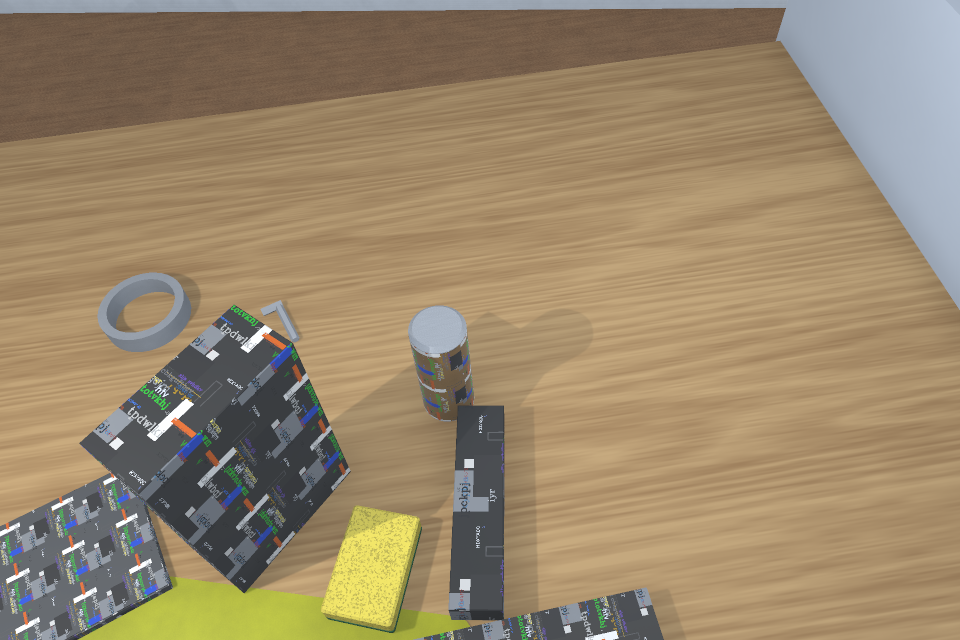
Q1. How far is the point at x=478, y=318 from where the picture was taken?
1) 182 centimeters
2) 83 centimeters
3) 38 centimeters
A1. 2

Q2. Does the box near x=478, y=515 lie beyond 40 centimeters of the camera?
1) No
2) Yes
A2. 2

Q3. How far away does the sponge near x=372, y=569 sit from the point where this was shot?
1) 137 centimeters
2) 626 centimeters
3) 64 centimeters
4) 293 centimeters
A3. 3

Q4. Please tell me the depth of the point at x=187, y=477 as seen from the camera.
1) 30 centimeters
2) 51 centimeters
3) 87 centimeters
4) 18 centimeters
A4. 2

Q5. distance camera the point at x=467, y=373
1) 153 centimeters
2) 716 centimeters
3) 70 centimeters
4) 331 centimeters
A5. 3

Q6. Please tell me whether the point at x=473, y=243 or the point at x=168, y=34 is farther from the camera.
1) the point at x=168, y=34
2) the point at x=473, y=243
A6. 1

Q7. Depth-wise, which is further back, the point at x=83, y=624 or the point at x=159, y=407?
1) the point at x=159, y=407
2) the point at x=83, y=624
A7. 2

Q8. Measure the point at x=83, y=624 to the box near x=478, y=515, straight line.
1) 36 centimeters
2) 16 centimeters
A8. 1

